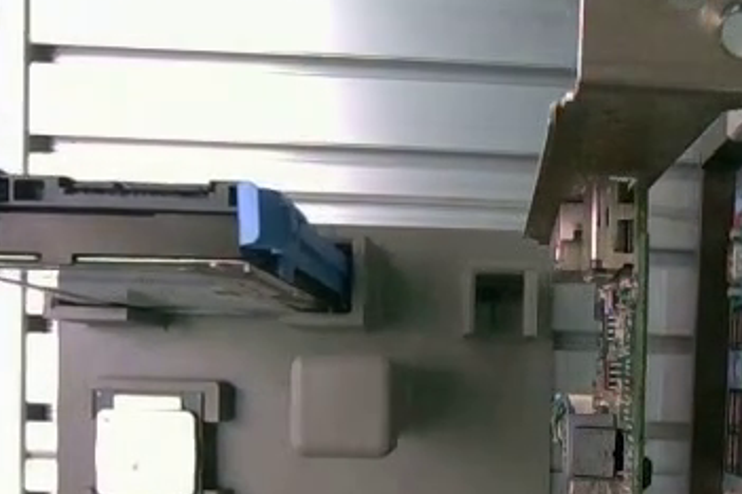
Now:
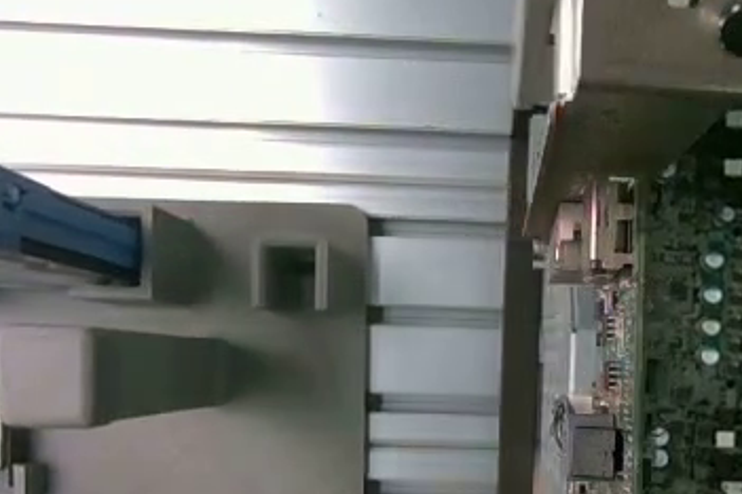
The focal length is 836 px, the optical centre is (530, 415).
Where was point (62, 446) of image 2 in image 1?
[246, 473]
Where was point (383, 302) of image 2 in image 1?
[567, 328]
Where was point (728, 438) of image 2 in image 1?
out of view
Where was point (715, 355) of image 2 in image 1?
out of view
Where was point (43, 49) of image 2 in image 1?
[234, 78]
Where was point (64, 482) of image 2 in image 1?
out of view
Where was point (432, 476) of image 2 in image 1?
out of view
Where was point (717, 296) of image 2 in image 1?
out of view
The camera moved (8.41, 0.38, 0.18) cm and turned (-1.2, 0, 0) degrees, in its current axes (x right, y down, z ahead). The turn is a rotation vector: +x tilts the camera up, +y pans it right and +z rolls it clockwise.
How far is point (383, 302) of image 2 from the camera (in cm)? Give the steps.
Match in image 1: (567, 328)
Lens distortion: small
Without the rotation = (567, 328) rotated by (1.2, 0, 0) degrees = (567, 310)
Parallax in x = 567 - 383 = 184 px
Pixels from centre = 567 - 530 = 37 px
Depth = (focal length · move right - pixels from centre · move ahead) / parallax = (836 · 8.41 - 37 · 0.18) / 184 = (7030.76 - 6.66) / 184 = 7024.1 / 184 = 38.2 cm
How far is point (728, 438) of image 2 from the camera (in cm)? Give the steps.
Match in image 1: out of view, so can't triangulate
Depth by eye ≈ 35.0 cm
